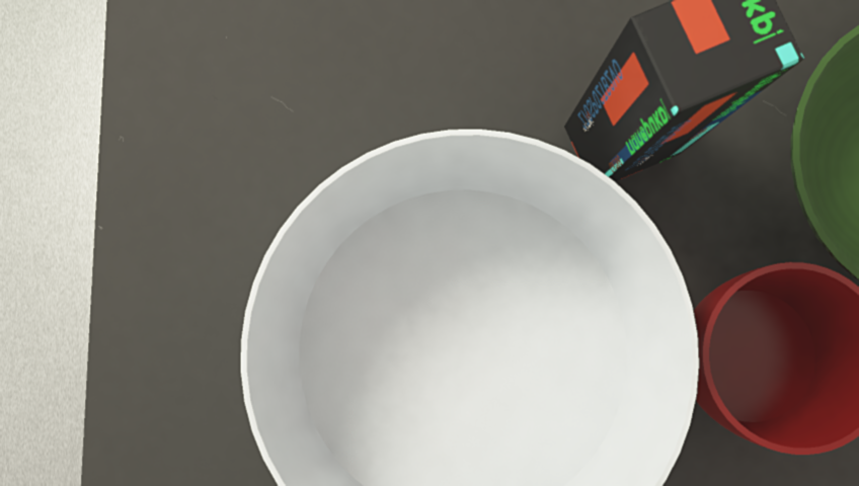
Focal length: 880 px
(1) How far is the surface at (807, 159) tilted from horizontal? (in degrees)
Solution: 47 deg
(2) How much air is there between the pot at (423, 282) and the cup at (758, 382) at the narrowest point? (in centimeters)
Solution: 0.6 centimetres
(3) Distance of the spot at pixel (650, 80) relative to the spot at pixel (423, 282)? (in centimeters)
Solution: 16.6 centimetres
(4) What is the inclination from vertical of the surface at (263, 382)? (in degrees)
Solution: 7 deg
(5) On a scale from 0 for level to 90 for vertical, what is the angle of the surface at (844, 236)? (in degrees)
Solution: 40 deg
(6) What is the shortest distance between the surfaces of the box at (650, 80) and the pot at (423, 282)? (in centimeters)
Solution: 1.0 centimetres
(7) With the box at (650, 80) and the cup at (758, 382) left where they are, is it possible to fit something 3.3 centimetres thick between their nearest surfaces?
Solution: yes
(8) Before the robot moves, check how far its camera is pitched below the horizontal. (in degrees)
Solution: 83 deg
